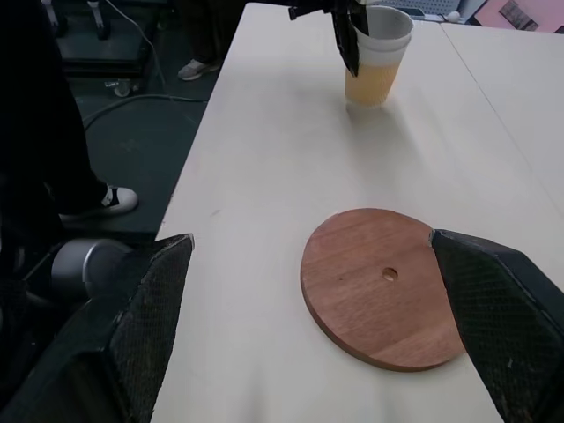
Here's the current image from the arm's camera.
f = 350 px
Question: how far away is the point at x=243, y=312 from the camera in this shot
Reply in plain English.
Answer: It's about 10.0 in away.

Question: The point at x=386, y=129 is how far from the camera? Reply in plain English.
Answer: Approximately 16.5 in.

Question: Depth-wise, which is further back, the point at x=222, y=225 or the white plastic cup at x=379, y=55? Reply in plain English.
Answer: the white plastic cup at x=379, y=55

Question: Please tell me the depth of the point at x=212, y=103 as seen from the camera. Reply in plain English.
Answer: Around 17.1 in.

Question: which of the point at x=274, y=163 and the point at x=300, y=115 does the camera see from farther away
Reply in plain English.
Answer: The point at x=300, y=115 is the farther one.

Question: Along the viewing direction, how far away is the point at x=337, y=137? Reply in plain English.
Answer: That's 15.8 in.

